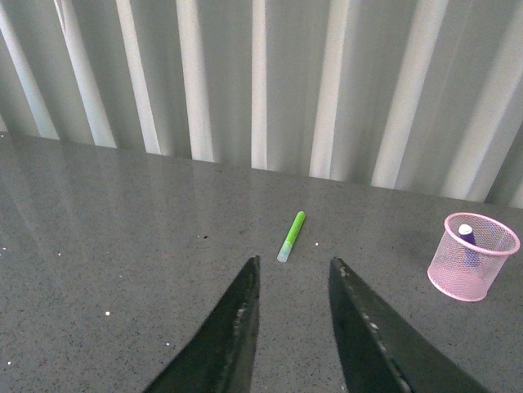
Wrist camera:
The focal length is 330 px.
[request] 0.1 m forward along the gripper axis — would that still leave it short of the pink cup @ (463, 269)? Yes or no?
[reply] Yes
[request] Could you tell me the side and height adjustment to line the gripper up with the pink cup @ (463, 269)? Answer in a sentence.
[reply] The move is 0.26 m right and 0.22 m down.
